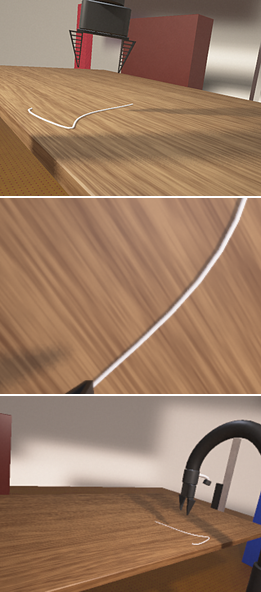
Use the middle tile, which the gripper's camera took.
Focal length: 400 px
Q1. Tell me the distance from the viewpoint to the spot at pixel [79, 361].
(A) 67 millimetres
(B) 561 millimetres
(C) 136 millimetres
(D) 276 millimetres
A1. D

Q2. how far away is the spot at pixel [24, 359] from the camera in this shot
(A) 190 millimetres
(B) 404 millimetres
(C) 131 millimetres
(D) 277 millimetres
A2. D

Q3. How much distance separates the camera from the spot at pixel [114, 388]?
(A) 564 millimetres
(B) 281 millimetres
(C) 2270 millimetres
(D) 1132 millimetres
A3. B

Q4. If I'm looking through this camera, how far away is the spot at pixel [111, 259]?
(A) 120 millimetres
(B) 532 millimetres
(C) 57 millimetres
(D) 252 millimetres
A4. D

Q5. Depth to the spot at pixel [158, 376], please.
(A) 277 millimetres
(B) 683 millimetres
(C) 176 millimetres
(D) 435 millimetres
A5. A

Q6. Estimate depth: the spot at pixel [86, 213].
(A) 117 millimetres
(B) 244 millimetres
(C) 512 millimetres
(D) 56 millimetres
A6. B

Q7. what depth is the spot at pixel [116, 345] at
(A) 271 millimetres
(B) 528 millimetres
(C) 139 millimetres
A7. A

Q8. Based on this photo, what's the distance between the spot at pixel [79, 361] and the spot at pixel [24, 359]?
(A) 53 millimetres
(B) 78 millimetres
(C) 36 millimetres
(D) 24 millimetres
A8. C

